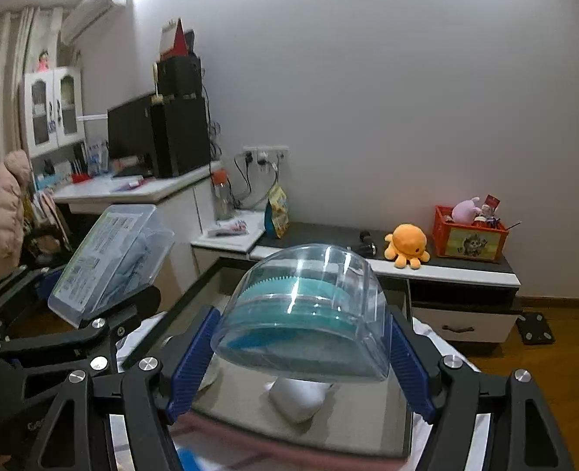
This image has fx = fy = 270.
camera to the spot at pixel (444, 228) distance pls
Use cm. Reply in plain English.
As far as I can tell, the spot at pixel (444, 228) is 97.4 centimetres from the camera.
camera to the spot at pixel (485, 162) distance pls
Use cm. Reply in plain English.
As far as I can tell, the spot at pixel (485, 162) is 97.4 centimetres from the camera.
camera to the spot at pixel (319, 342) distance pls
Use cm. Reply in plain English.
As far as I can tell, the spot at pixel (319, 342) is 7.4 centimetres from the camera.
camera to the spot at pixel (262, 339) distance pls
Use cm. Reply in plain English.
As far as I can tell, the spot at pixel (262, 339) is 7.8 centimetres from the camera.
